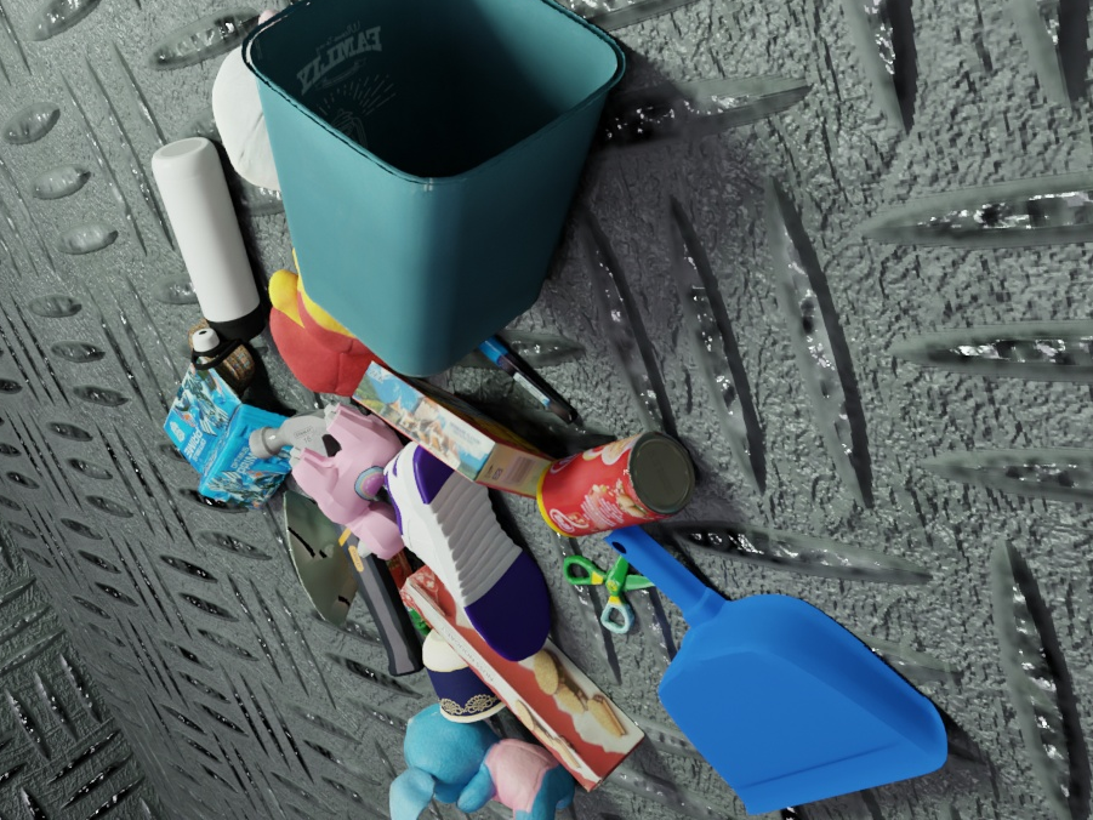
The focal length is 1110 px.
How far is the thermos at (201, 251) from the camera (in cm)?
118.0
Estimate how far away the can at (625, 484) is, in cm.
88.0
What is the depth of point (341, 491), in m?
1.11
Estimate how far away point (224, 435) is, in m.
1.34
